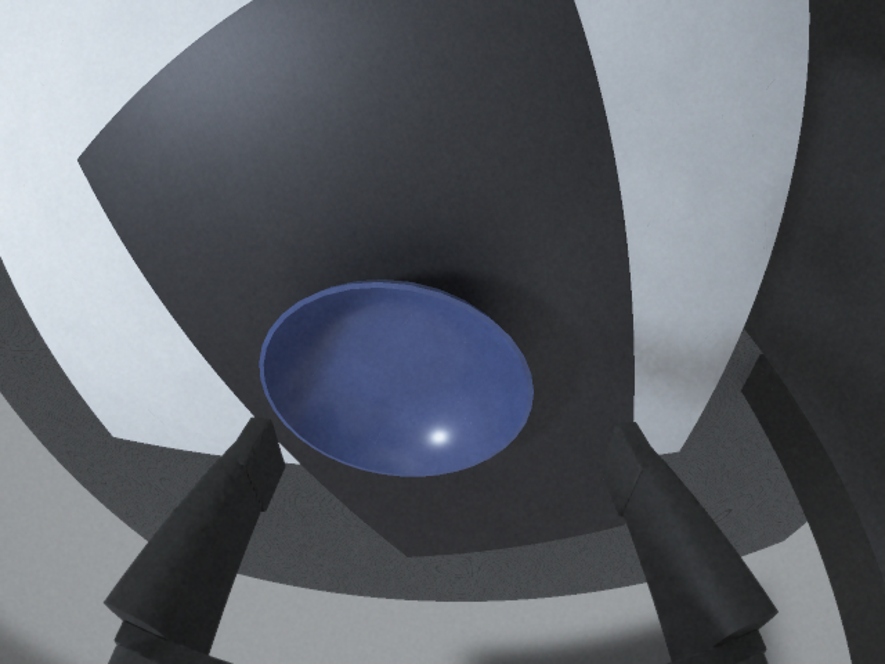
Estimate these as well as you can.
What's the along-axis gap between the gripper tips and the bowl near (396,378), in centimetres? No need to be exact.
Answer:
16 centimetres more.
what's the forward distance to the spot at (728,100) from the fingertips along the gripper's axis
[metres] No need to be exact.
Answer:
Around 0.11 metres forward.
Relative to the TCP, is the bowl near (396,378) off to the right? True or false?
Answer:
false
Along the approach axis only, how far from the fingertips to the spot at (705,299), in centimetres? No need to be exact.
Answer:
Approx. 14 centimetres.
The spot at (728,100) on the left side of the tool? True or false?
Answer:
false
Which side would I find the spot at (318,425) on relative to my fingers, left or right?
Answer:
Left for the spot at (318,425).
